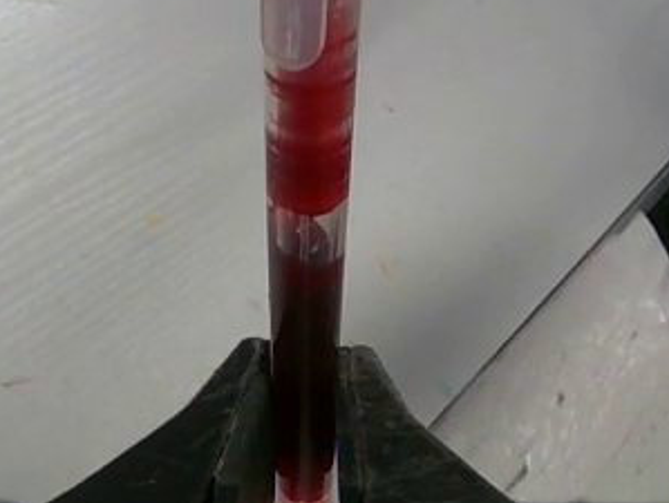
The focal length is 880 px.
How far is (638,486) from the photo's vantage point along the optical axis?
46.0cm

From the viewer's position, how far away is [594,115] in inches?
18.81

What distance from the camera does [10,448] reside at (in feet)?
0.923

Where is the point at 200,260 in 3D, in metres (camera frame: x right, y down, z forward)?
(-0.050, 0.003, 0.329)

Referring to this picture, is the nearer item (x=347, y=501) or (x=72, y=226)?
(x=347, y=501)

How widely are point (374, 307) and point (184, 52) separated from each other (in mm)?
130

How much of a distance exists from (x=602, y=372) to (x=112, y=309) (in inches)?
10.47

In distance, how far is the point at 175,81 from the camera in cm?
33.3

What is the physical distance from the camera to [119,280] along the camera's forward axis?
310 millimetres

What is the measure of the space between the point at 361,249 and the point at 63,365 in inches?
5.34

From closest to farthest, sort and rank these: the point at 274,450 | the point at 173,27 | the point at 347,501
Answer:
the point at 347,501
the point at 274,450
the point at 173,27

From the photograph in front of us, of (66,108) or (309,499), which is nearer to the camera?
(309,499)

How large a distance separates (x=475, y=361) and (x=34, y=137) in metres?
0.217

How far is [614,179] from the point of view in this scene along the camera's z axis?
0.481 metres

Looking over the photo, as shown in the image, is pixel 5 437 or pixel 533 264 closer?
pixel 5 437

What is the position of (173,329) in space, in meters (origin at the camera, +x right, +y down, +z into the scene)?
(-0.059, 0.029, 0.319)

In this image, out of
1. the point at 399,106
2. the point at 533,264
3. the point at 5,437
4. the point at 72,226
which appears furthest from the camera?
the point at 533,264

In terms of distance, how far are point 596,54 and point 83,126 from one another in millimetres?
300

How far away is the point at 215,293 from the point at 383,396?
22.4 centimetres

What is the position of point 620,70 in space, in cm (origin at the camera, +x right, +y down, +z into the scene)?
(16.3, -10.3, 49.8)

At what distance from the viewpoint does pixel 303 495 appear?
138 millimetres

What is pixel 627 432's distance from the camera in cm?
45.9

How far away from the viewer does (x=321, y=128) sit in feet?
0.324
